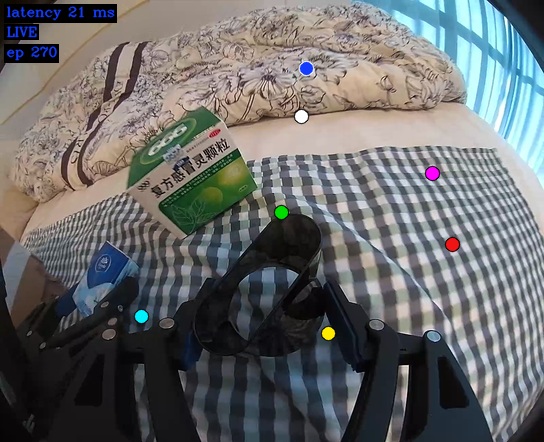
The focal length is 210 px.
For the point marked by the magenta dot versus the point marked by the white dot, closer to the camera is the point marked by the magenta dot.
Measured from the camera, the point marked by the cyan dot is 15 cm away.
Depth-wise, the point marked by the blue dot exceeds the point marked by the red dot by 13 cm.
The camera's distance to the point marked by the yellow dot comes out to 12 cm.
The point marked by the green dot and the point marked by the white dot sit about 20 cm from each other.
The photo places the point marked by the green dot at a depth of 18 cm.
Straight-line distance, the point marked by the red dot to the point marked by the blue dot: 32 cm.
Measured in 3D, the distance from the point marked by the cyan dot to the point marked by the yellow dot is 15 cm.
